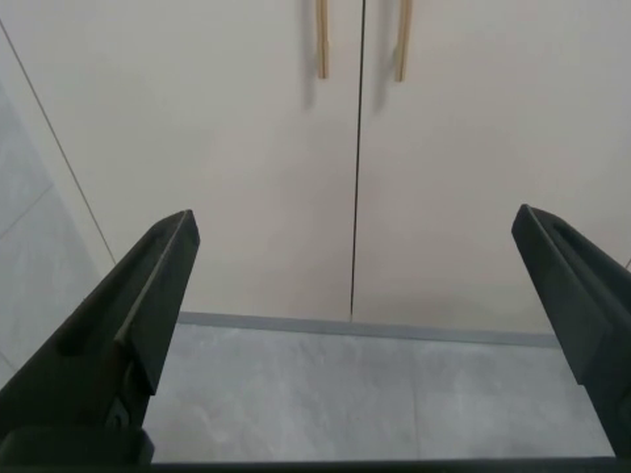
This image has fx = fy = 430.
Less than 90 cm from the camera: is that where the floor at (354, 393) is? Yes
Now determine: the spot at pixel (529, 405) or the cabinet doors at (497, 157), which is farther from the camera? Farther: the spot at pixel (529, 405)
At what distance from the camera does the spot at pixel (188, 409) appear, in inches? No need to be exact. Roughly 28 in from the viewpoint.
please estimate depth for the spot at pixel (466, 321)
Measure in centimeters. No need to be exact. Around 68 cm.
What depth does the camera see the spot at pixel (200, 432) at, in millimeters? The spot at pixel (200, 432) sits about 689 mm away.
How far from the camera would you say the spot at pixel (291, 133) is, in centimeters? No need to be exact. Approximately 48 cm.
